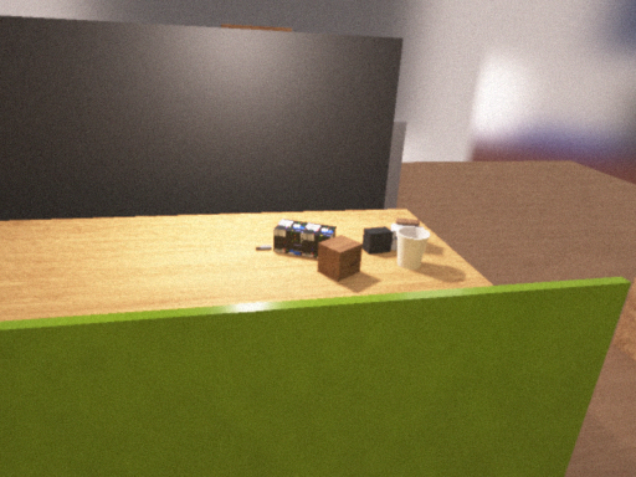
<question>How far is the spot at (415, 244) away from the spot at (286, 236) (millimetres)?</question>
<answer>310</answer>
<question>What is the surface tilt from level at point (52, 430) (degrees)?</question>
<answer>90</answer>
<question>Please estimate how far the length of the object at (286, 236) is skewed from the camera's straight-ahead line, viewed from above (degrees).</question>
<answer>77</answer>
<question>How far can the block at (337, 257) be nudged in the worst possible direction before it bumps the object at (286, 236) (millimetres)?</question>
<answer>24</answer>
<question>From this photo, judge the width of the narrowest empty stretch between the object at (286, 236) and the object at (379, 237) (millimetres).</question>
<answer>70</answer>
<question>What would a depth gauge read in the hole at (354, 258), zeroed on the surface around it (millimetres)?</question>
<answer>6</answer>
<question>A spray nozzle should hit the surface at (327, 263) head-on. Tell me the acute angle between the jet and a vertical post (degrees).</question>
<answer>90</answer>
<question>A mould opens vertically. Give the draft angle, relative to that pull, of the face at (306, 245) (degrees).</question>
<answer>0</answer>
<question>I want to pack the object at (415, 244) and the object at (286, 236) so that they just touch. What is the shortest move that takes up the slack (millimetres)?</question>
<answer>154</answer>
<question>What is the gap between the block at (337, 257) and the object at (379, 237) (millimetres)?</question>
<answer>89</answer>
